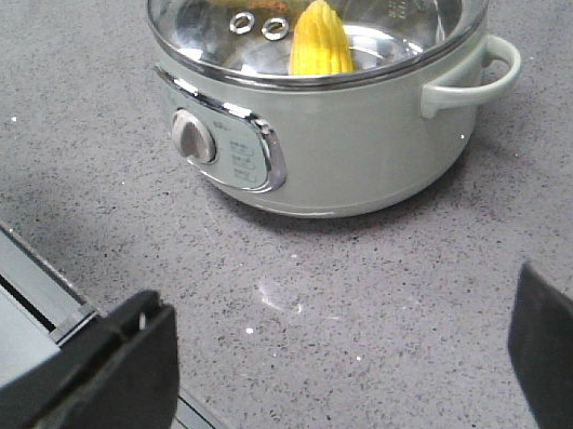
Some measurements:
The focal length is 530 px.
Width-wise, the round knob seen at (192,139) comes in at 3.7 centimetres.
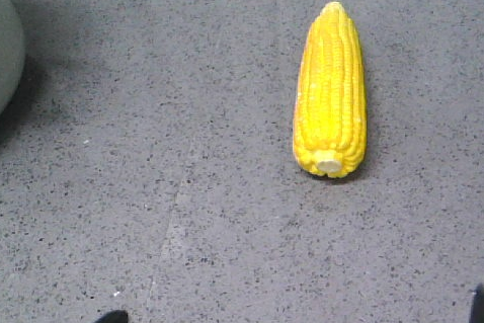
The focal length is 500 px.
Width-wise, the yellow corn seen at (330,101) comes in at 4.8 centimetres.
